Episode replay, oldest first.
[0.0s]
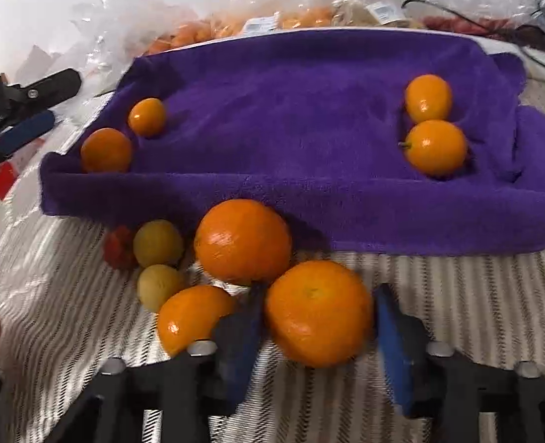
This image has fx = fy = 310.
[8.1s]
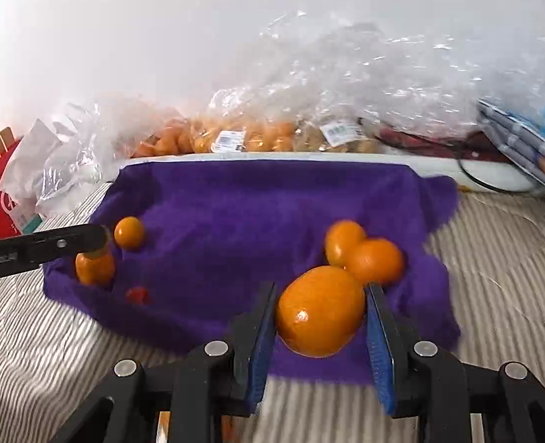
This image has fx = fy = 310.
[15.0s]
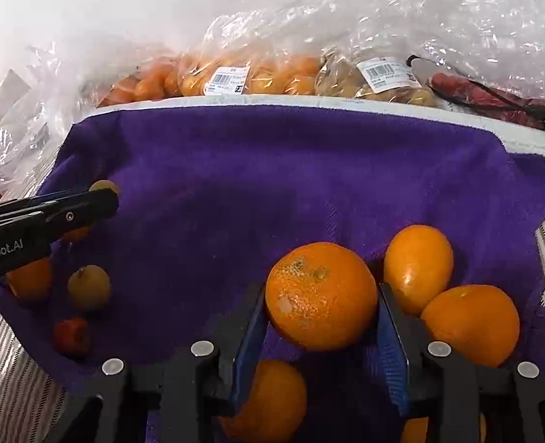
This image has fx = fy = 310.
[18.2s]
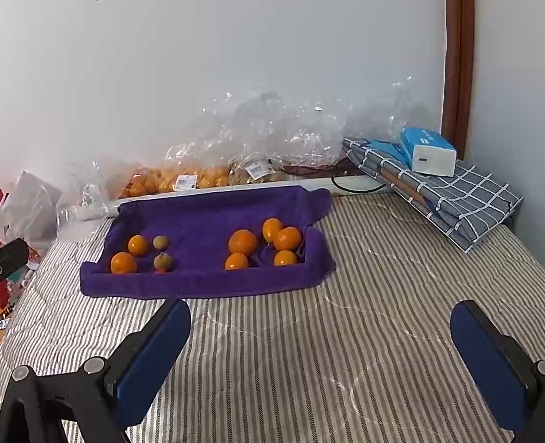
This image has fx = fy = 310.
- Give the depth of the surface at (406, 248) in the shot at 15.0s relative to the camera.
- 11.6 cm.
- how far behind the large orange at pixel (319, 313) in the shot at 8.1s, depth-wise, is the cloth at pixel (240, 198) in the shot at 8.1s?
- 23.6 cm.
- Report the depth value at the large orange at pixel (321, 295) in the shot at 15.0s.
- 9.5 cm.
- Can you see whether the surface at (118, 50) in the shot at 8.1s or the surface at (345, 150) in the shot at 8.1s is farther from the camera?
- The surface at (118, 50) in the shot at 8.1s.
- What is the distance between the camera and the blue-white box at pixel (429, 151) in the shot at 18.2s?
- 49.2 cm.
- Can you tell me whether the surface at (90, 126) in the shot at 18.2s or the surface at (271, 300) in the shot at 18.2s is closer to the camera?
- The surface at (271, 300) in the shot at 18.2s.
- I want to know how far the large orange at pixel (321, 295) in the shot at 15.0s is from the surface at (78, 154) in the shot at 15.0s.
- 24.6 cm.
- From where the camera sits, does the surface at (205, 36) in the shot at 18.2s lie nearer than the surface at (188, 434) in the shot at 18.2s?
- No.
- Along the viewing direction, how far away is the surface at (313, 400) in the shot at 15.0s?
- 10.6 cm.
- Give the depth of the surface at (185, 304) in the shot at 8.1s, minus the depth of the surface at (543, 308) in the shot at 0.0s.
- 14.3 cm.
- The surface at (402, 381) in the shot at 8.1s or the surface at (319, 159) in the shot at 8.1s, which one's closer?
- The surface at (402, 381) in the shot at 8.1s.
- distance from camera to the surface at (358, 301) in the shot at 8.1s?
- 10.7 cm.
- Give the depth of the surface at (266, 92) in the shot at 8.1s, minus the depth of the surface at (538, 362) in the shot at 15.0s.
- 35.9 cm.
